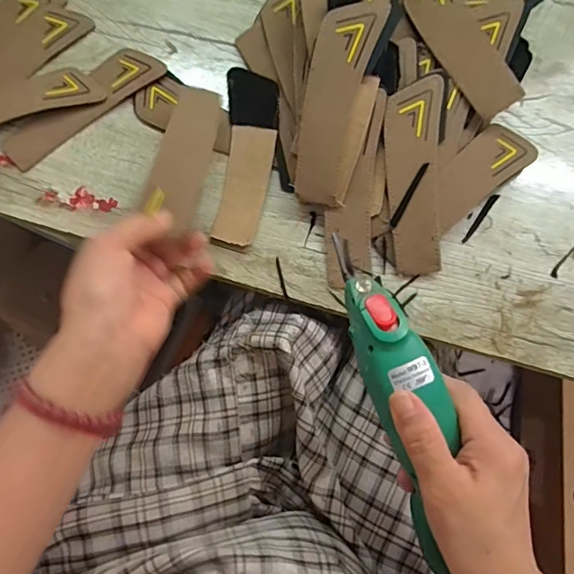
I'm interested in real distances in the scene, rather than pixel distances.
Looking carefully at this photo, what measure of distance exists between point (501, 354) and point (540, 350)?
32mm

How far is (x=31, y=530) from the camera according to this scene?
0.877 ft

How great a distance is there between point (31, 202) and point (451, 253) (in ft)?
1.203

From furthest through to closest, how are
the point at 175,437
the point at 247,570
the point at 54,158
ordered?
the point at 54,158, the point at 175,437, the point at 247,570

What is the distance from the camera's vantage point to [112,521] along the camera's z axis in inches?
13.30

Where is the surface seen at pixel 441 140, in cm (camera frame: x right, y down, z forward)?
(12.4, -11.8, 39.2)

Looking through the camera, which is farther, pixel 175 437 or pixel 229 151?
pixel 229 151

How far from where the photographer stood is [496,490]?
25.0 cm

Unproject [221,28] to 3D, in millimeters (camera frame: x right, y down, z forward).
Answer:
(-62, -244, 458)

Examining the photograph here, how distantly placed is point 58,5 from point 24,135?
13.7 centimetres

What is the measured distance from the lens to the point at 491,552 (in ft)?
0.807

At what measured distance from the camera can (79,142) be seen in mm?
426

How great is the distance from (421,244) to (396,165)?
67 mm

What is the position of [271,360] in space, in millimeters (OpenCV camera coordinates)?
(-13, 61, 395)

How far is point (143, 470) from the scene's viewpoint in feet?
1.225

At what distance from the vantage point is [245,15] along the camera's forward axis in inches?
18.19

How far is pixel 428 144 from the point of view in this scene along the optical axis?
1.278 ft

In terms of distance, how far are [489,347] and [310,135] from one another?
22.5 centimetres

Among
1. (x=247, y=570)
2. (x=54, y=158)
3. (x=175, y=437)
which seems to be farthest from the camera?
(x=54, y=158)

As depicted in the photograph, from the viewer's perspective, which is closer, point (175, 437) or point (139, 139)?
point (175, 437)

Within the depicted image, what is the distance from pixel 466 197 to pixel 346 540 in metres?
0.286

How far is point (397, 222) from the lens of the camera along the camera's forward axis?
0.394m
